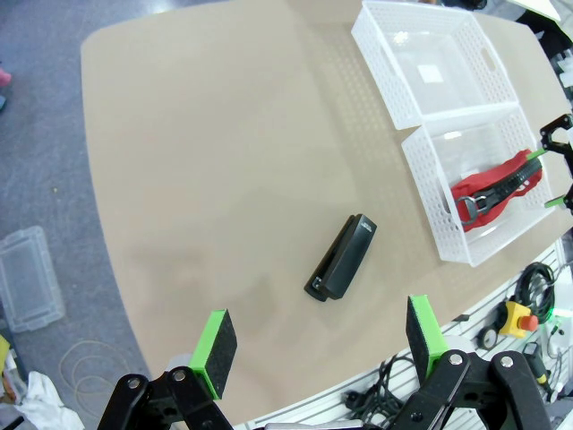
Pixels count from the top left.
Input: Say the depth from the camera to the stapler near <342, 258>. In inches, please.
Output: 14.8 inches.
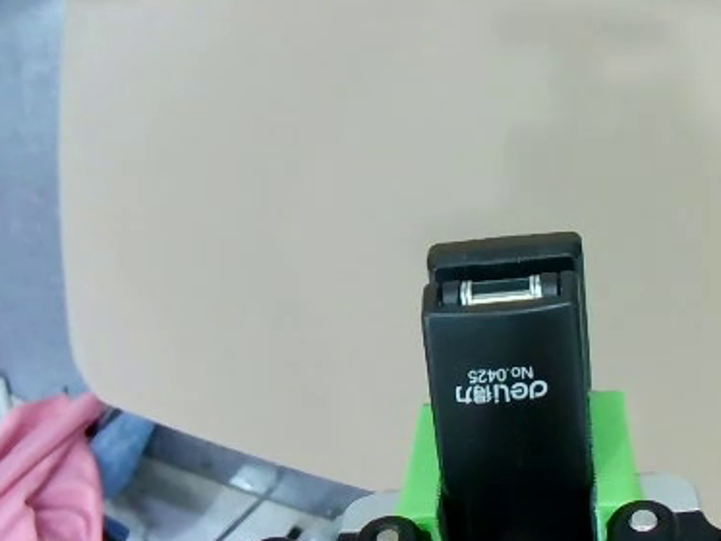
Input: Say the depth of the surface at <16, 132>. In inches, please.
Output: 66.6 inches.
